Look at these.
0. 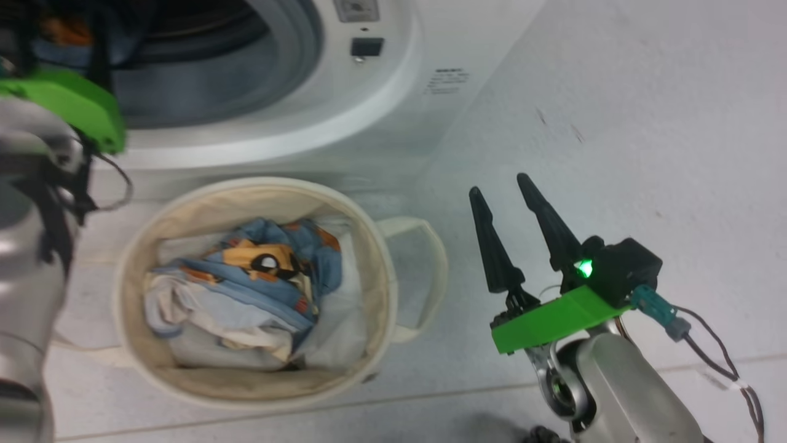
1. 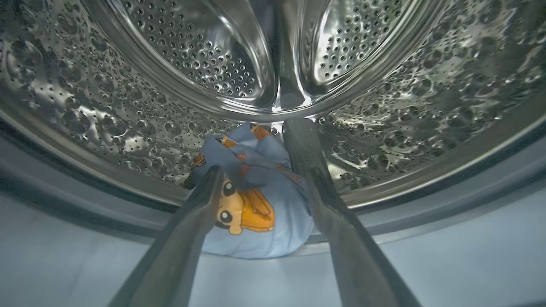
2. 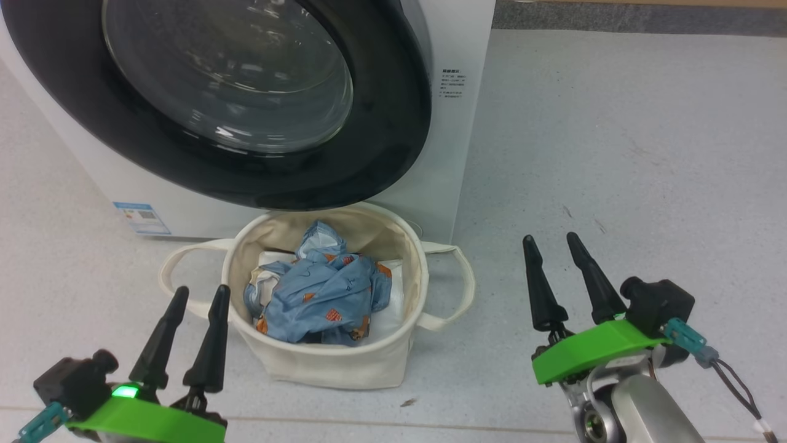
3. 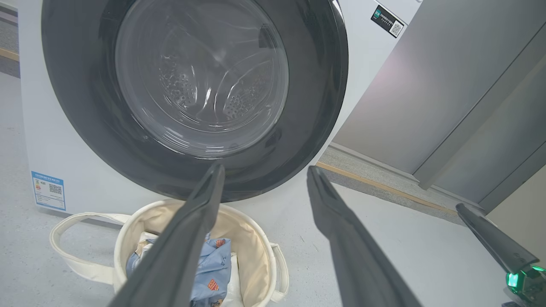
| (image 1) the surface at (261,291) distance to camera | 6.2 inches. |
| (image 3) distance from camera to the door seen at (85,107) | 13.5 inches. |
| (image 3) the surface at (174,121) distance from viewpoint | 16.7 inches. |
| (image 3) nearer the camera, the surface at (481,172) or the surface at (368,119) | The surface at (368,119). |
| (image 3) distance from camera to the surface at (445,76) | 60.7 inches. |
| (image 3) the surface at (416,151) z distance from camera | 76.8 inches. |
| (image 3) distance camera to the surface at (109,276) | 12.7 inches. |
